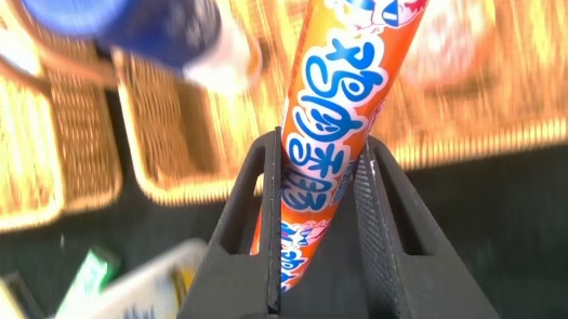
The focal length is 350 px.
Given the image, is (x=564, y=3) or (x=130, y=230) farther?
(x=130, y=230)

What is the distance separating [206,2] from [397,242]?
0.450 feet

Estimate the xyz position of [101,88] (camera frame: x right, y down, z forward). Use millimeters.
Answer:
(-164, -64, 317)

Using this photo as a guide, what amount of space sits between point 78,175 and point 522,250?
34.0 centimetres

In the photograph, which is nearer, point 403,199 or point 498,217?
point 403,199

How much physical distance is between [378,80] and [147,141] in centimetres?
19.8

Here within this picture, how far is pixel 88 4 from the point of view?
4.45 inches

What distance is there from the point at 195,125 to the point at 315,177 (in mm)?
204

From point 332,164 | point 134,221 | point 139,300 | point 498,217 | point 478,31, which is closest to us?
point 332,164

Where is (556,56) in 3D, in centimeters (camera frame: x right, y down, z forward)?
(18.6, -7.0, 23.4)

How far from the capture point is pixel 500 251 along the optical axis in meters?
0.251

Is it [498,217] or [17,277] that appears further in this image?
[17,277]

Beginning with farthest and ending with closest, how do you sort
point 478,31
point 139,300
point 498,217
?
point 498,217 → point 139,300 → point 478,31

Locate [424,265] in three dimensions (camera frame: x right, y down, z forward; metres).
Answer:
(0.034, 0.026, 0.084)

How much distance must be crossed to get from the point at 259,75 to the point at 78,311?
0.645ft

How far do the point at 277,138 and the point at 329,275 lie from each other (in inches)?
7.62

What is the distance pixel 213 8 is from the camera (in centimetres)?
17.3

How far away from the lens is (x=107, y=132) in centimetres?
31.8

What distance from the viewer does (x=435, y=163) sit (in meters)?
0.260

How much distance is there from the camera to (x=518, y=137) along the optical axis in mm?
183

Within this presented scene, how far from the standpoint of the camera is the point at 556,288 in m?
0.242

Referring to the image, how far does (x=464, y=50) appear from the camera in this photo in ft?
0.656

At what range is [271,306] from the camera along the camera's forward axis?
0.252ft
